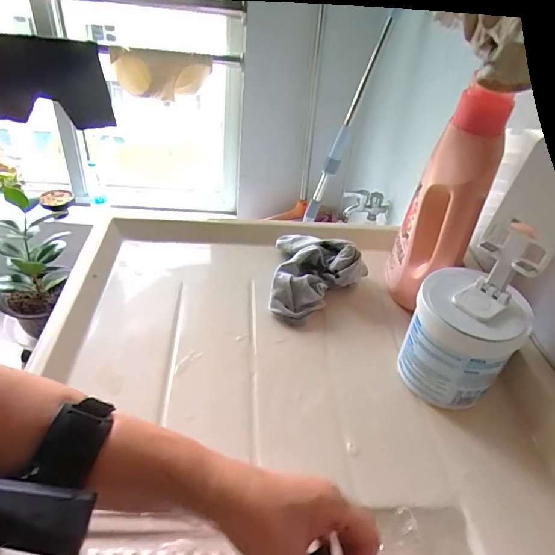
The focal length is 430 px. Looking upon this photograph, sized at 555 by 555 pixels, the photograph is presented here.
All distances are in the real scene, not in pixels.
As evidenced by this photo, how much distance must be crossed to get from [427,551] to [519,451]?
147mm

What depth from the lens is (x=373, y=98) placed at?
1.179 meters

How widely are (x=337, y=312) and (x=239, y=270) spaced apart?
176 millimetres

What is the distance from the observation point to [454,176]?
522 millimetres

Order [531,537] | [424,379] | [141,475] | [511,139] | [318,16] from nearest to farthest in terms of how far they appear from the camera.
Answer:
1. [141,475]
2. [531,537]
3. [424,379]
4. [511,139]
5. [318,16]

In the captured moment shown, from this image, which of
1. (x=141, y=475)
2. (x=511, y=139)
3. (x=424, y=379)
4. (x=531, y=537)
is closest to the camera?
(x=141, y=475)

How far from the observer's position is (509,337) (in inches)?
16.28

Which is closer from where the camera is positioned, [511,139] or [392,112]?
[511,139]

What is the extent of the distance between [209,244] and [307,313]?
0.210 meters

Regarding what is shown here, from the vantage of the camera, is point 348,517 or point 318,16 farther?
point 318,16

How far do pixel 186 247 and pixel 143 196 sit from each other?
1.287m

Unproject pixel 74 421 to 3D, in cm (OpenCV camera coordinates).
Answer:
(-13.6, 9.7, 28.6)

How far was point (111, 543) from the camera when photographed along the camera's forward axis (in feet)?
1.172

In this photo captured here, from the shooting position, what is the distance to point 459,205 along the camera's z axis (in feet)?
1.591

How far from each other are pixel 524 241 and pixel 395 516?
28.8cm

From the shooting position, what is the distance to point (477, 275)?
46.7cm

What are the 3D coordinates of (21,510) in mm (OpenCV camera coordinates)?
(-148, 135, 246)

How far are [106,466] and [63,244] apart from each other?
1334 mm

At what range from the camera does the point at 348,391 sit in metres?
0.494

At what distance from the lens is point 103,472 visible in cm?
28.5

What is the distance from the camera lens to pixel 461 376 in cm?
45.1

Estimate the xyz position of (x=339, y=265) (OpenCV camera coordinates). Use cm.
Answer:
(8.7, -1.6, 59.4)

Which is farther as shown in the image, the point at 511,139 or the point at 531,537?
the point at 511,139
